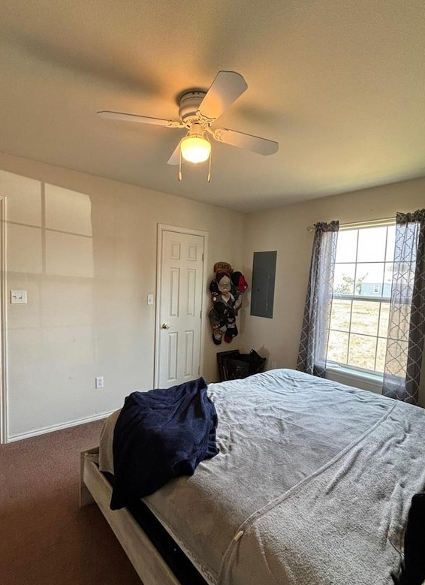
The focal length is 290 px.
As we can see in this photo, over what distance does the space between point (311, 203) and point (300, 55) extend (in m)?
2.26

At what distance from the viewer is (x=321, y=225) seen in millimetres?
3259

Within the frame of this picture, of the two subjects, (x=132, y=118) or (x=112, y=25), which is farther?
(x=132, y=118)

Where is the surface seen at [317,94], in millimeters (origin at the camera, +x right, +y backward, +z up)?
(540, -1578, 1010)

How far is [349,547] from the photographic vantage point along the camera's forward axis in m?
0.90

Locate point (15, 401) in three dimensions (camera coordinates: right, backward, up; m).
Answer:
(-1.74, -2.51, -0.97)

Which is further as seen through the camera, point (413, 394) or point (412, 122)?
point (413, 394)

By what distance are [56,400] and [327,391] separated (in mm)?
2446

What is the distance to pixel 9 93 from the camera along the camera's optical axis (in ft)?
5.32

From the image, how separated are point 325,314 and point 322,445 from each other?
1921 millimetres

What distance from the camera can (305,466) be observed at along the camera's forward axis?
1303mm

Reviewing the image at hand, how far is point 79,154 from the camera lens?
7.88 ft

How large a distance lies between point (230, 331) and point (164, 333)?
39.7 inches

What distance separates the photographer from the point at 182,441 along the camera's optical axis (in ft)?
4.34

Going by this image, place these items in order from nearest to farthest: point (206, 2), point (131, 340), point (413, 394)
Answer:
point (206, 2) < point (413, 394) < point (131, 340)

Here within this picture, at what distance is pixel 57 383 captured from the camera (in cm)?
274

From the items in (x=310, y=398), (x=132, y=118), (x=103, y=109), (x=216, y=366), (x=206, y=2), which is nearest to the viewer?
(x=206, y=2)

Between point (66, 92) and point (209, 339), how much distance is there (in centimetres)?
299

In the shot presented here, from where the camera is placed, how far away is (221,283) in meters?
3.88

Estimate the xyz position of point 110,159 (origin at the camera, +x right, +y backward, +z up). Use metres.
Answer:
(-0.85, -2.47, 1.09)

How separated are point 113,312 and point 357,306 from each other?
2.54 meters

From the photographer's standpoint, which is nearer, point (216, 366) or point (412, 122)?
point (412, 122)

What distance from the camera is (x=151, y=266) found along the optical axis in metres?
3.33
